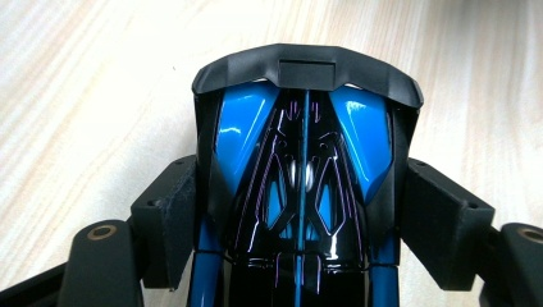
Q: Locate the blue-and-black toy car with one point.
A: x=301, y=173
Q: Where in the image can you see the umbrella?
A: The camera can't see the umbrella from here.
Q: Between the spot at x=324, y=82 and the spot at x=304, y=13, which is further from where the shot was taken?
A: Of the pair the spot at x=304, y=13 and the spot at x=324, y=82, the one farther out is the spot at x=304, y=13.
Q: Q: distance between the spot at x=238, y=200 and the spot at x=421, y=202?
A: A string stretched from the spot at x=238, y=200 to the spot at x=421, y=202 would measure 49 mm.
